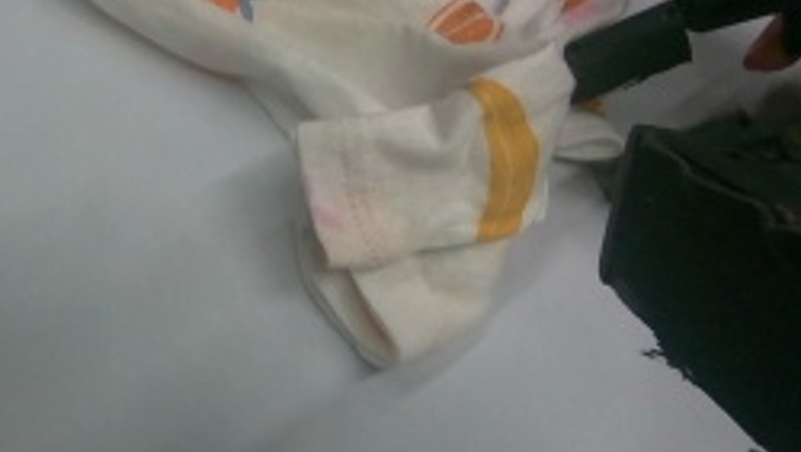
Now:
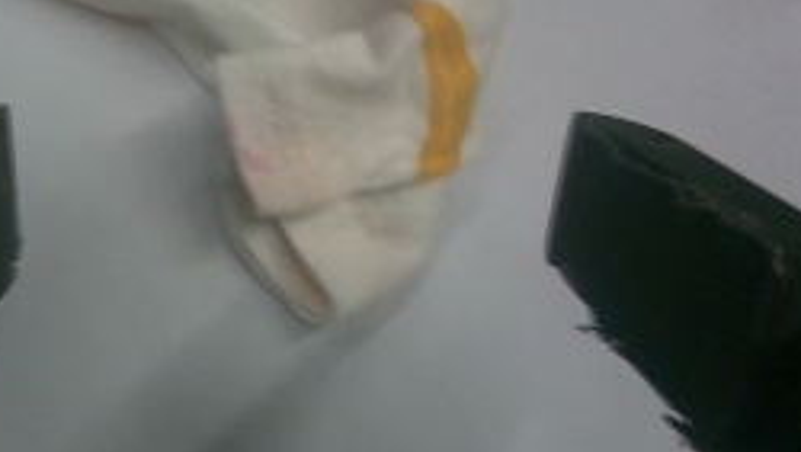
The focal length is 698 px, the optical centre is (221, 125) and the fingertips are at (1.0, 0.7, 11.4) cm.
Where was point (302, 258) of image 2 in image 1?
[369, 306]
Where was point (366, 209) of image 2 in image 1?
[429, 266]
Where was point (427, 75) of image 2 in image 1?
[488, 147]
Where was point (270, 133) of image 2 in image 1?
[343, 193]
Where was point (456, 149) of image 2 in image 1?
[518, 213]
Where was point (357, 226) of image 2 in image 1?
[420, 280]
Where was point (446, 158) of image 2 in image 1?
[507, 222]
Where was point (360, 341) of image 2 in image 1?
[418, 384]
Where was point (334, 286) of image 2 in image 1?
[397, 333]
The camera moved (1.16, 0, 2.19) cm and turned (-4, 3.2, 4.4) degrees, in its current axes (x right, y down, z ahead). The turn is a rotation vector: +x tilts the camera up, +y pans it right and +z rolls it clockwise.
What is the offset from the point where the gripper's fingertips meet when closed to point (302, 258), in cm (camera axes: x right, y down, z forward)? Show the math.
Match in image 1: (369, 306)
Lens distortion: small
Without the rotation = (369, 306) rotated by (4, -3.2, -4.4) degrees = (338, 243)
Parallax in x = 338 − 302 = 36 px
Pixels from centre = 338 − 221 = 117 px
Depth = (focal length × move right − pixels from centre × move ahead) ÷ parallax = (698 × 1.16 − 117 × 2.19) ÷ 36 = (809.68 − 256.23) ÷ 36 = 553.45 ÷ 36 = 15.4 cm
Right of the camera = (x − centre x) × depth ÷ focal length = (302 − 221) × 15.4 ÷ 698 = 1.8 cm
Down from the camera = (y − centre y) × depth ÷ focal length = (258 − 125) × 15.4 ÷ 698 = 2.9 cm
From the fingertips = (right, down, depth) − fingertips = (1.8, 2.9, 15.4) − (1.0, 0.7, 11.4) = (0.8, 2.2, 4.0) cm
Would the fingertips close on that exact spot? no
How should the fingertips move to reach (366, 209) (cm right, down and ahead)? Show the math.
Match in image 1: (429, 266)
Lens distortion: small
Without the rotation = (429, 266) rotated by (4, -3.2, -4.4) degrees = (393, 200)
Parallax in x = 393 − 366 = 27 px
Pixels from centre = 393 − 221 = 172 px
Depth = (focal length × move right − pixels from centre × move ahead) ÷ parallax = (698 × 1.16 − 172 × 2.19) ÷ 27 = (809.68 − 376.68) ÷ 27 = 433 ÷ 27 = 16.0 cm
Right of the camera = (x − centre x) × depth ÷ focal length = (366 − 221) × 16.0 ÷ 698 = 3.3 cm
Down from the camera = (y − centre y) × depth ÷ focal length = (209 − 125) × 16.0 ÷ 698 = 1.9 cm
From the fingertips = (right, down, depth) − fingertips = (3.3, 1.9, 16.0) − (1.0, 0.7, 11.4) = (2.3, 1.2, 4.6) cm
Would the fingertips close on that exact spot? no
